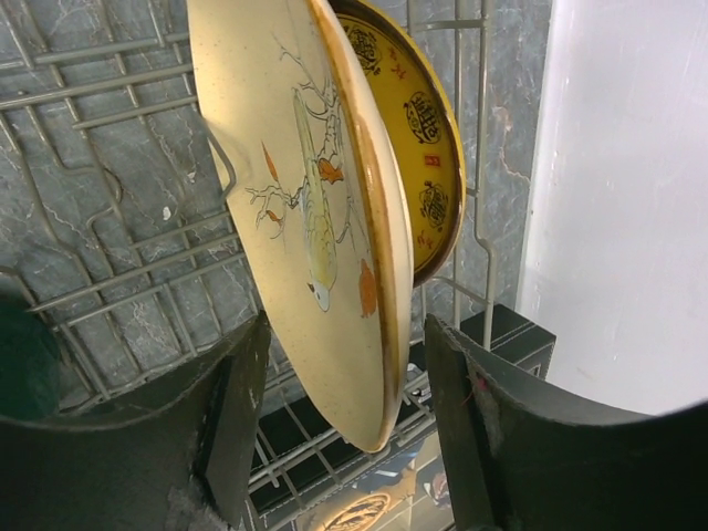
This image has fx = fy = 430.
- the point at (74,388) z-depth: 0.268 m
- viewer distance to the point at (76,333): 0.257 m
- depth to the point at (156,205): 0.253 m
